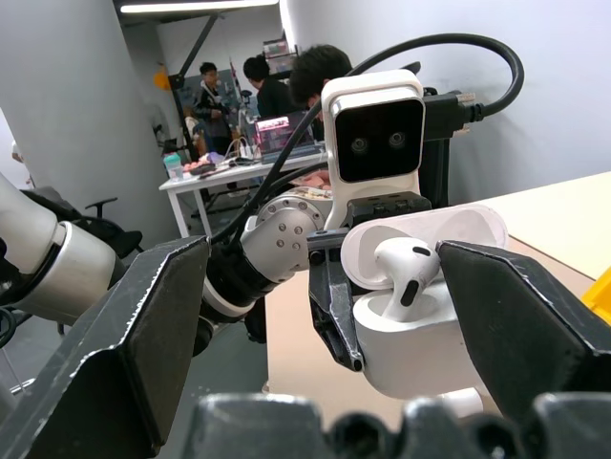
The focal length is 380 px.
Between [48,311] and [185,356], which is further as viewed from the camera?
[48,311]

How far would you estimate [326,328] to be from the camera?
133 mm

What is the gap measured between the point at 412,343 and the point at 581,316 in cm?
5.2

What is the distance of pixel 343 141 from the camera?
17.1 cm

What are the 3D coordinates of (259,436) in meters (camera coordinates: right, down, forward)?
(-0.005, 0.025, 0.045)

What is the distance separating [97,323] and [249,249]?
0.21 metres

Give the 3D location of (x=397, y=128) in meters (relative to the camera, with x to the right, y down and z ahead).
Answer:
(0.044, -0.045, 0.169)

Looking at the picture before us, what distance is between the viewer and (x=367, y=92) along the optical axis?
170 mm

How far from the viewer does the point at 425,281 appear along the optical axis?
4.16 inches

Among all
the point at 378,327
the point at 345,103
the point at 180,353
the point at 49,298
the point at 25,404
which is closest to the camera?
the point at 25,404

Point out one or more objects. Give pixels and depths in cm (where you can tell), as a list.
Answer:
- desk [224,177]
- case [420,336]: 10.7 cm

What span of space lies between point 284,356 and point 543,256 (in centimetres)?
36.6

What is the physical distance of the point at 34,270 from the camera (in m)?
0.23

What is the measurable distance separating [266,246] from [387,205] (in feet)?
0.36

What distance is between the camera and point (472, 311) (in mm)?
88

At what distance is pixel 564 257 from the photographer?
1.568 feet

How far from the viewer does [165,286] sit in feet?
0.23

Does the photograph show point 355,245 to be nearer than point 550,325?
No
